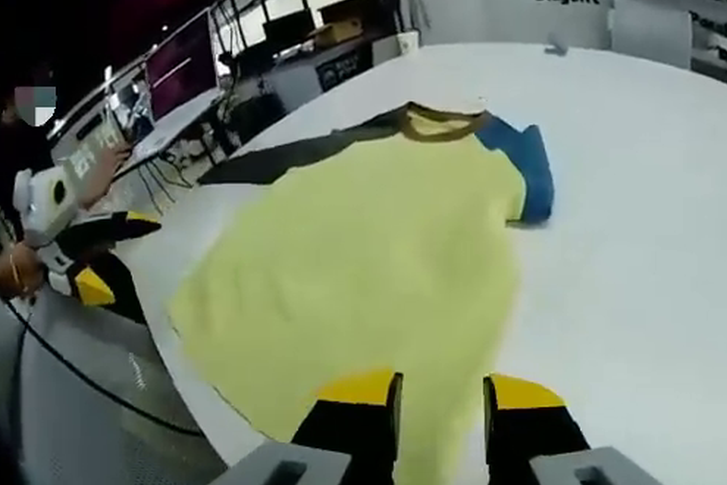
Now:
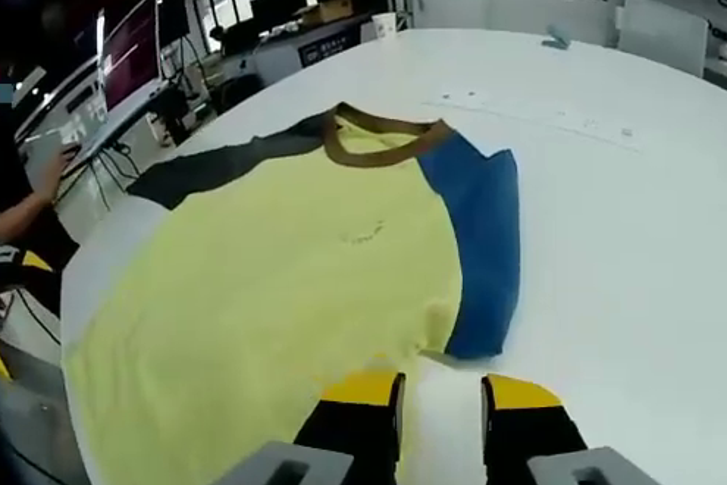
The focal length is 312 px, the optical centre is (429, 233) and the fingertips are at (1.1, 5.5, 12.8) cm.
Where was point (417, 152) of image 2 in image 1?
[474, 130]
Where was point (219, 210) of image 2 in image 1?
[316, 181]
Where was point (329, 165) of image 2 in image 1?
[408, 143]
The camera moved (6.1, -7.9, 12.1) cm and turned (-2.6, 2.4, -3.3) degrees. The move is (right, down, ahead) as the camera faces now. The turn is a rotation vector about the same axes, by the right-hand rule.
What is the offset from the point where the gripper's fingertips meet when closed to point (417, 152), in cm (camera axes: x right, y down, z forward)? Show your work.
Match in image 1: (474, 130)
Lens distortion: small
With the camera's turn undone = (474, 130) rotated by (2.6, -2.4, 3.3) degrees = (468, 117)
Parallax in x = 468 - 417 = 51 px
Pixels from centre = 468 - 429 = 39 px
Depth = (focal length · move right - pixels from centre · move ahead) / parallax = (312 · 6.1 - 39 · 12.1) / 51 = (1903.2 - 471.9) / 51 = 1431.3 / 51 = 28.1 cm
Right of the camera = (x - centre x) · depth / focal length = (417 - 429) · 28.1 / 312 = -1.1 cm
Down from the camera = (y - centre y) · depth / focal length = (152 - 233) · 28.1 / 312 = -7.3 cm
Offset = (right, down, depth) - fingertips = (-1.1, -7.3, 28.1) - (1.1, 5.5, 12.8) = (-2.2, -12.8, 15.3) cm
Would the fingertips close on that exact spot? no
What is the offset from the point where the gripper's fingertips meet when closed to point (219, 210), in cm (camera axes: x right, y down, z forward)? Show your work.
Match in image 1: (316, 181)
Lens distortion: too large to triangulate
Depth by eye ≈ 25.8 cm
Right of the camera ≈ -20.8 cm
Down from the camera ≈ -2.2 cm
Offset = (right, down, depth) - fingertips = (-20.8, -2.2, 25.8) - (1.1, 5.5, 12.8) = (-21.9, -7.7, 13.0) cm
Would the fingertips close on that exact spot? no
